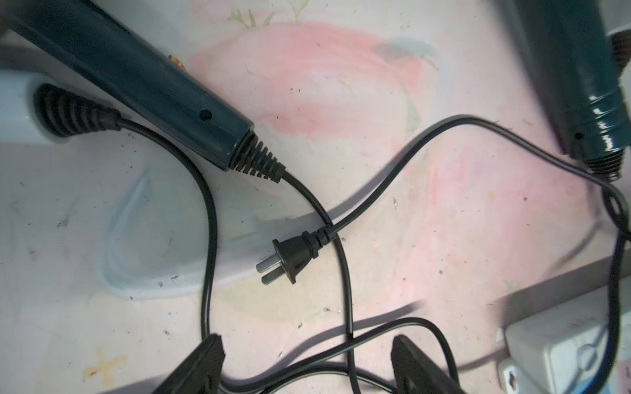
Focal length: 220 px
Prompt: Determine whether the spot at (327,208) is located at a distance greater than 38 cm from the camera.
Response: No.

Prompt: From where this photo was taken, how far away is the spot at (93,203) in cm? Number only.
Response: 13.3

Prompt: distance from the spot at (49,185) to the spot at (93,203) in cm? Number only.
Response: 2.4

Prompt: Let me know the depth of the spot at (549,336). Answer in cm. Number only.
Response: 15.8

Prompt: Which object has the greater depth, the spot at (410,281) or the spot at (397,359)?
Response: spot at (410,281)

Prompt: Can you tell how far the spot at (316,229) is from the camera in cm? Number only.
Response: 15.5

